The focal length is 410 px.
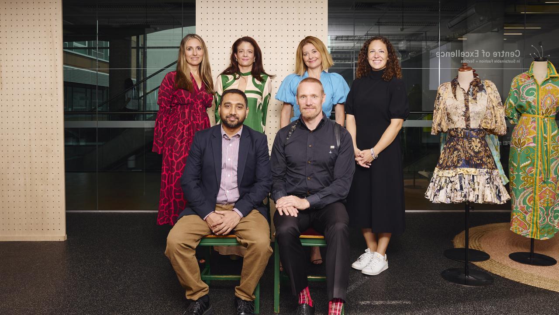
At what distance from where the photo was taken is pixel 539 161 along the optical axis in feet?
11.2

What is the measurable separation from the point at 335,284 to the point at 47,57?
362 cm

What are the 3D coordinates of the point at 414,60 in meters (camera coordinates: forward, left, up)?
(5.71, -1.89, 1.35)

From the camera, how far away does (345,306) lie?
2625 mm

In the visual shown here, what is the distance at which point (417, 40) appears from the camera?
570 cm

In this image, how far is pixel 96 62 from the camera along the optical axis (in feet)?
18.6

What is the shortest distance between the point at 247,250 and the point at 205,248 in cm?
85

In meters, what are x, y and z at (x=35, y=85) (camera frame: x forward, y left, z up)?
(4.12, 2.47, 0.73)

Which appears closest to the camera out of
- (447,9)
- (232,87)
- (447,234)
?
(232,87)

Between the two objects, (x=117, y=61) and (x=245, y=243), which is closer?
(x=245, y=243)

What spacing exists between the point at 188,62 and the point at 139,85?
2.63 m

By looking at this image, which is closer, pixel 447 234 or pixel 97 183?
pixel 447 234

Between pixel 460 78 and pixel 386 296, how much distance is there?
170cm

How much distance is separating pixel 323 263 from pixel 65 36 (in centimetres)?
484

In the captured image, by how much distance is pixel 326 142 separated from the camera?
276cm

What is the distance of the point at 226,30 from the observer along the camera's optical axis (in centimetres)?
382

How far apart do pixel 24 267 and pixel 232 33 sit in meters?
2.69

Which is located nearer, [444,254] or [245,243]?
[245,243]

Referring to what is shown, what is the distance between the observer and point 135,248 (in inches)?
155

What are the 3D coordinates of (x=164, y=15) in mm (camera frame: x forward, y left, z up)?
(5652, 1594, 1956)

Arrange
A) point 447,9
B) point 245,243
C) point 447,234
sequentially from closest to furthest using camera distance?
point 245,243 → point 447,234 → point 447,9

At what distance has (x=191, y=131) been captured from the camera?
335 centimetres

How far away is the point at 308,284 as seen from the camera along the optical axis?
3020mm
